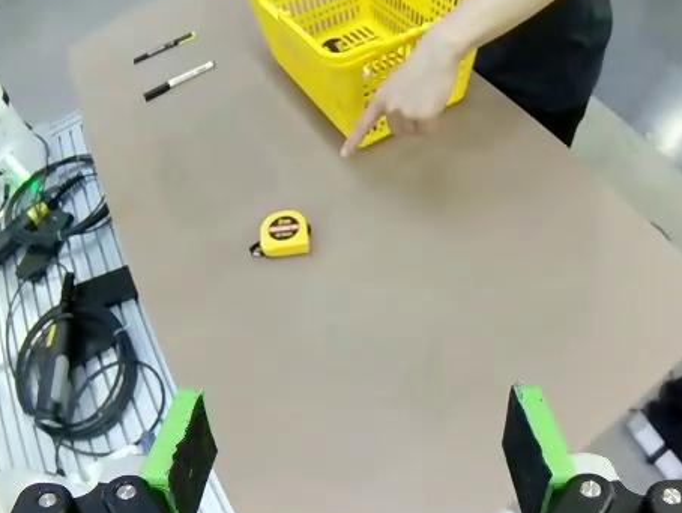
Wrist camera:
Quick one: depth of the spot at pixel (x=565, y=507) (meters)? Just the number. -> 0.087
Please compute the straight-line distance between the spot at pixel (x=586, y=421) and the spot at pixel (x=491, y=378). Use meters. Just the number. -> 0.112
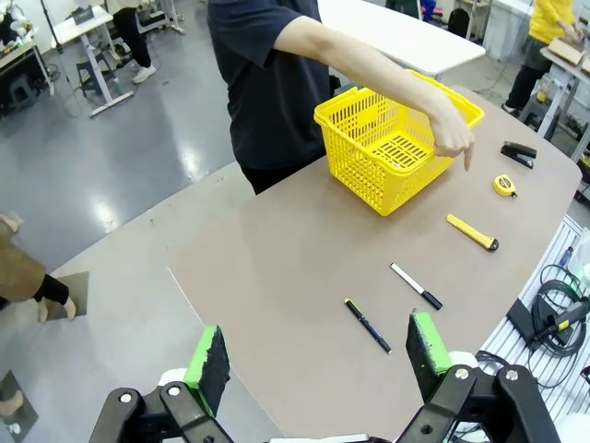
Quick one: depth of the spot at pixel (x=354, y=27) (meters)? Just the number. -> 1.468
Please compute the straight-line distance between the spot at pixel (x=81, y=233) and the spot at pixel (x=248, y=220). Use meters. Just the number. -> 1.736
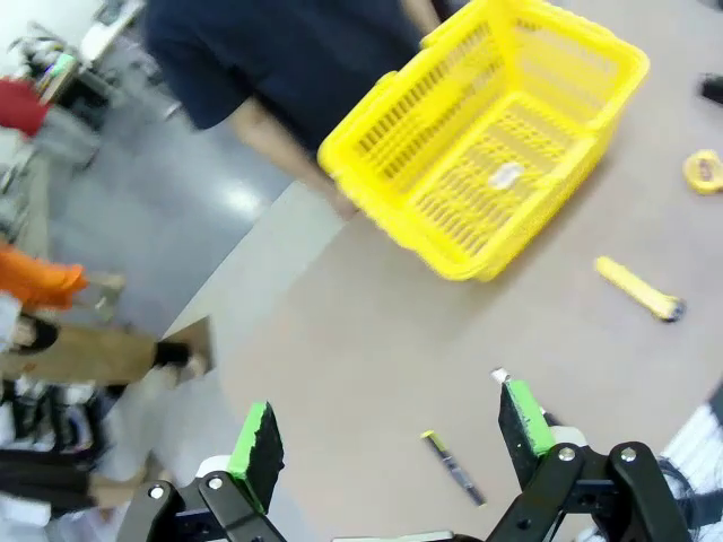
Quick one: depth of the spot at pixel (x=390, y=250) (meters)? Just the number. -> 0.633
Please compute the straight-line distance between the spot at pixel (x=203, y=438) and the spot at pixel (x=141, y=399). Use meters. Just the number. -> 0.588
